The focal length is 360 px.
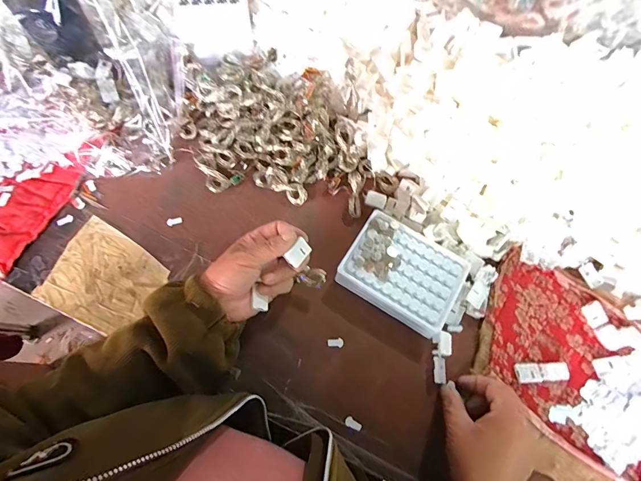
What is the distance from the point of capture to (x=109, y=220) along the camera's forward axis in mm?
449

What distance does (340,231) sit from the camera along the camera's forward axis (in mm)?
458

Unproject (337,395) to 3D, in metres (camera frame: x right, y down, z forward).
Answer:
(0.019, 0.166, 0.383)

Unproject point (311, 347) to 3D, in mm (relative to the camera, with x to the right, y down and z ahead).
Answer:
(-10, 119, 398)

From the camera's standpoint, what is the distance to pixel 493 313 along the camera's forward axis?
0.415 meters

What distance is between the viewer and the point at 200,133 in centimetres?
48.3

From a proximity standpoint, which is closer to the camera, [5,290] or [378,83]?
[378,83]

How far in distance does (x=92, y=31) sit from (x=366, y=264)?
1.501ft

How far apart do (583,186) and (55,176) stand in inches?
25.44

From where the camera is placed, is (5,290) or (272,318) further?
(5,290)

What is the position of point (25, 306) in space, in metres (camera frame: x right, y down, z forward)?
(-0.851, 0.192, 1.029)

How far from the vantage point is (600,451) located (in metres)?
0.373

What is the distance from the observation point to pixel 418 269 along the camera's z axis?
41.2cm

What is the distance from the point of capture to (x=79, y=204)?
17.30 inches

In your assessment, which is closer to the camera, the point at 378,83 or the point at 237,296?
the point at 237,296

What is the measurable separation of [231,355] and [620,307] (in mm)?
442

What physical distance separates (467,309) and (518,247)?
4.11 inches

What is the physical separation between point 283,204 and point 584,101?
0.373 meters

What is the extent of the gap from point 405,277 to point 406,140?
0.564 feet

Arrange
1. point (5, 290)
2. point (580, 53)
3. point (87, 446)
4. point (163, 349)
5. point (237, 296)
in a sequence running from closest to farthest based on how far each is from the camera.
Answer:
point (87, 446) < point (163, 349) < point (237, 296) < point (580, 53) < point (5, 290)

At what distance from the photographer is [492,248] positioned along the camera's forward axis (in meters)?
0.432

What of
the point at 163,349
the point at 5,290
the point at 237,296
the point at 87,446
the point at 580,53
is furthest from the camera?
the point at 5,290

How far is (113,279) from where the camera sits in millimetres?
409
